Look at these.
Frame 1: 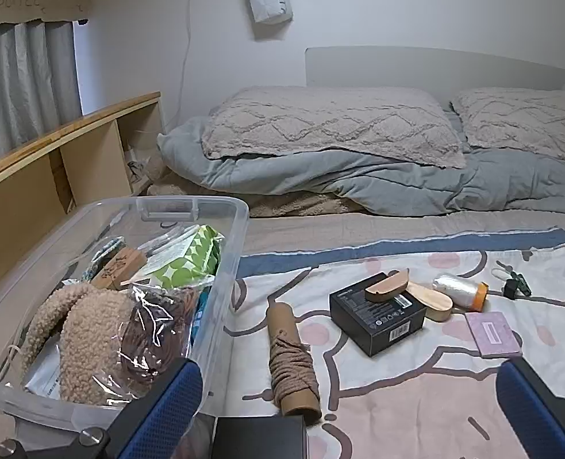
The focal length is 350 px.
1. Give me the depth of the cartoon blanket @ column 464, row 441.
The depth is 28.7 cm.
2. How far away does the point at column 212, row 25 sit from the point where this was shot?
Estimated at 109.6 cm.
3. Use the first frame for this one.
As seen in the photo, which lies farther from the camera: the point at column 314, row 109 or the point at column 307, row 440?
That would be the point at column 314, row 109.
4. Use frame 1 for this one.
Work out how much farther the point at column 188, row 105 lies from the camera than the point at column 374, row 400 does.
It's 86.7 cm farther away.
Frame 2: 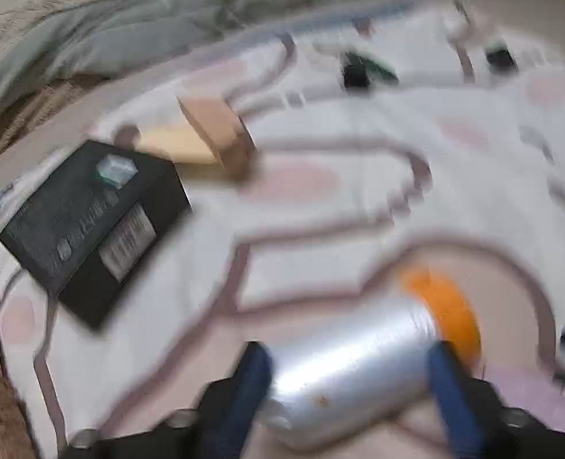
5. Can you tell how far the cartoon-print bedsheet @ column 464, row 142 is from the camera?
Its depth is about 22.2 cm.
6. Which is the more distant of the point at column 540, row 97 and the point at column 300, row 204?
The point at column 540, row 97, it's more distant.
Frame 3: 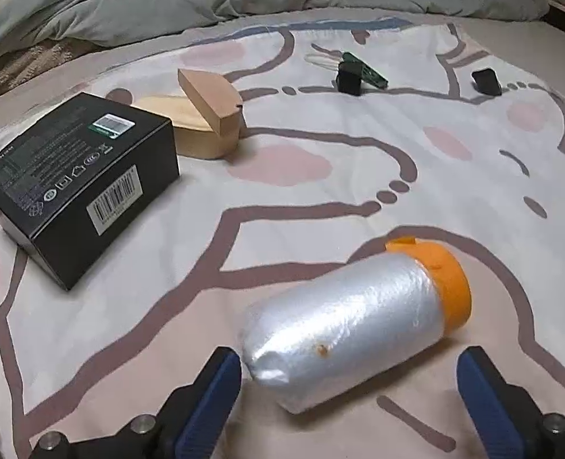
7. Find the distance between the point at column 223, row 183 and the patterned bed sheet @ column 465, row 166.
16.8 cm
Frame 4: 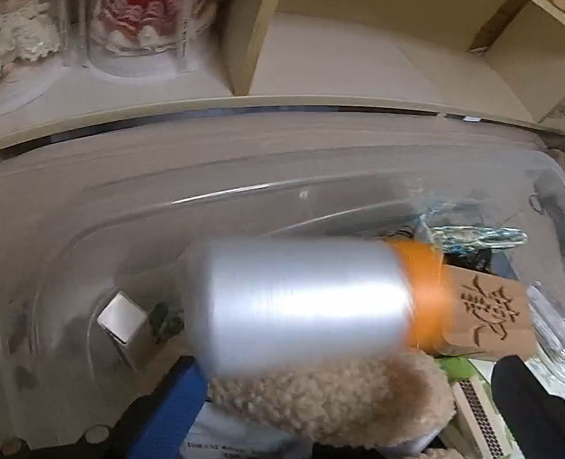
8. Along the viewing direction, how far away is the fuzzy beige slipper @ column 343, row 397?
The depth is 10.6 cm.
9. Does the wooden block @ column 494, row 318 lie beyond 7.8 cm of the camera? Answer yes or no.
yes
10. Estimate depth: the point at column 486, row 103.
I'd say 59.3 cm.
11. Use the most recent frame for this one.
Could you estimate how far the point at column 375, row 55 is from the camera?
It's 54.9 cm away.
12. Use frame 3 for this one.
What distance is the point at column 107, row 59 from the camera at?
The camera is 42.4 cm from the point at column 107, row 59.
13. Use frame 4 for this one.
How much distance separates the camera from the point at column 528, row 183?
Maybe 22.7 cm.
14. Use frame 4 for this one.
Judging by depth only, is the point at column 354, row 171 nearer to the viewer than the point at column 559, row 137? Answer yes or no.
yes
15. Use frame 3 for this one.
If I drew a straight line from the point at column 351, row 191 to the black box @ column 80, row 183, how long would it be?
Estimated: 15.0 cm.
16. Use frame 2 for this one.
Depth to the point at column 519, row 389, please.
11.1 cm or so.
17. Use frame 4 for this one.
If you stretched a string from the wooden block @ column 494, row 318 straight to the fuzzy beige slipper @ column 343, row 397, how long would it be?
That's roughly 14.5 cm.
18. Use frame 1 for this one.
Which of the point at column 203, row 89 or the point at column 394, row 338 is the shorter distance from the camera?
The nearer one is the point at column 394, row 338.
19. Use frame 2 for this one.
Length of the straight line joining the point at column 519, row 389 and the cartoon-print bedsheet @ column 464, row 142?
Close to 17.5 cm.
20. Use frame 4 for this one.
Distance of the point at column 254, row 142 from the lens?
It's about 40.8 cm away.
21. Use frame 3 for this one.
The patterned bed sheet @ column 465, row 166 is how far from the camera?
22.8 cm, roughly.
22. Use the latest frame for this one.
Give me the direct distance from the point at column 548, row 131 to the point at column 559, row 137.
Somewhere around 6.4 cm.
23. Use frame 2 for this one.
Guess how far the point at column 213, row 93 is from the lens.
It's roughly 28.5 cm from the lens.
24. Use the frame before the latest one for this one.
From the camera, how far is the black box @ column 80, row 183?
That's 14.8 cm.
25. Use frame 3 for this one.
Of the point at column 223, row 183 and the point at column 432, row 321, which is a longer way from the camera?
The point at column 223, row 183 is farther.
